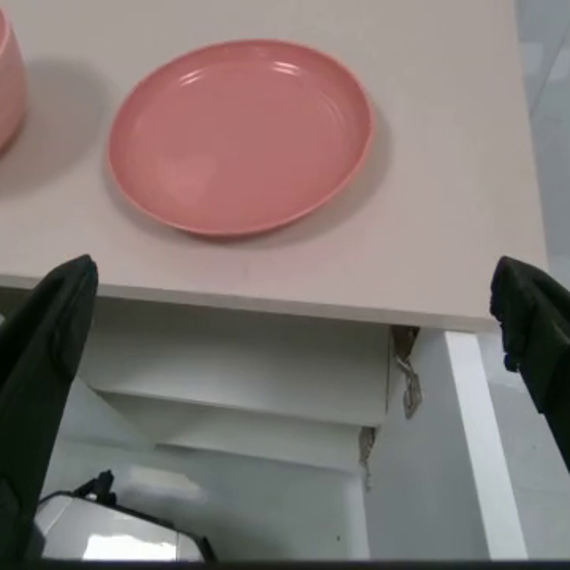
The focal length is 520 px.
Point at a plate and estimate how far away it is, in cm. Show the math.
Position in the image: (241, 133)
Edges: (115, 179), (365, 96)
Apparent span = √((365 - 115)² + (179 - 96)²) = 263 px
True span ≈ 16.9 cm
Distance = focal length · true span / apparent span = 520 · 16.9 / 263 = 33.4 cm
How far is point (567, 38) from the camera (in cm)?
72.8
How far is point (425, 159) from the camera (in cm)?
32.8
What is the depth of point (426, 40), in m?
0.385
